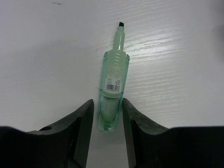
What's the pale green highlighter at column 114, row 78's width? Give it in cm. approx. 2.6 centimeters
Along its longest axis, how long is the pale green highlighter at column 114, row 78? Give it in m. approx. 0.114 meters
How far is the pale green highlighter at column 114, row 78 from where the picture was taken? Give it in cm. approx. 14.1 centimeters
